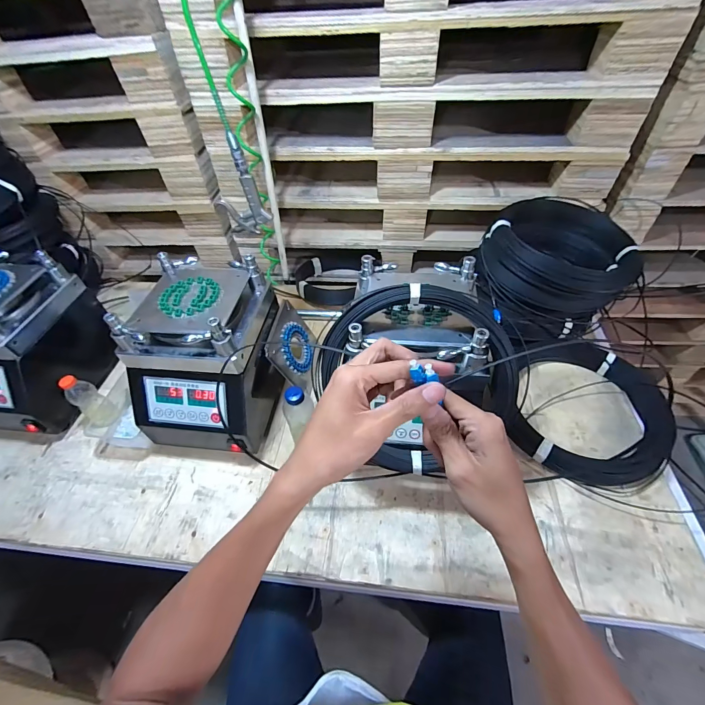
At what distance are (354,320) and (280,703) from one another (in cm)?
61.8

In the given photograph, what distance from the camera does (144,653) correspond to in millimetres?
282

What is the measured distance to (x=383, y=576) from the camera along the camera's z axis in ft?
1.81

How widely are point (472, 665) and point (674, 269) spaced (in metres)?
1.21

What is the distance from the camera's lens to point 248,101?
0.78 metres

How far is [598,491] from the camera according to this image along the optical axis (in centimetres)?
62.3

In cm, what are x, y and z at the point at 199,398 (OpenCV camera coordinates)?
(-27.3, 8.2, 61.2)

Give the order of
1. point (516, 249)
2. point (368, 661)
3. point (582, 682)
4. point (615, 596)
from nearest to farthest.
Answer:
point (582, 682) < point (615, 596) < point (516, 249) < point (368, 661)

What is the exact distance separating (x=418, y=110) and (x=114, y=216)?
3.638 feet

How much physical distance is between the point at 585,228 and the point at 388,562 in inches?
33.03

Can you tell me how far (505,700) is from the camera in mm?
541

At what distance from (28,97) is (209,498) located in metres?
1.28

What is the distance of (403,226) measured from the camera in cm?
101.4

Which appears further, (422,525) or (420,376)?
(422,525)

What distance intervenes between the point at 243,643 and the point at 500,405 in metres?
0.64

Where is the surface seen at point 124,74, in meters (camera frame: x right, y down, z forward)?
(-0.561, -0.684, 0.850)

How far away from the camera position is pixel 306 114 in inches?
41.68

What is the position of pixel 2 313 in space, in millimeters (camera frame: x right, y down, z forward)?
(-678, -75, 662)

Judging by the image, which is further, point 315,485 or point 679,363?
point 679,363

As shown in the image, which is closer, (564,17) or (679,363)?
(564,17)

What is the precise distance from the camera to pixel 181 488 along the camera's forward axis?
0.67 meters

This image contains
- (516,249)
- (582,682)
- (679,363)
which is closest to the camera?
(582,682)

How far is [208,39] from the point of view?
76.5cm
